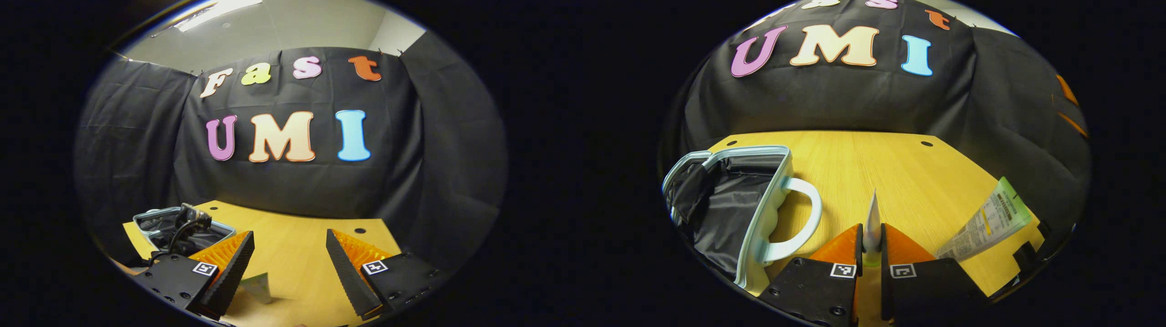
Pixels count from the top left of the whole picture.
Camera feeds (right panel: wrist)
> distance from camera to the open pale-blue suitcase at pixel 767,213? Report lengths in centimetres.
13.4 centimetres
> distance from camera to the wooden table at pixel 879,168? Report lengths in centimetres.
37.5 centimetres
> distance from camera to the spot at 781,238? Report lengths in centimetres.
15.5 centimetres
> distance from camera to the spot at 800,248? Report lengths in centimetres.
15.3 centimetres
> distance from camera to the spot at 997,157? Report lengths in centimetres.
64.5 centimetres
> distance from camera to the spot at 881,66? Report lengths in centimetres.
46.5 centimetres
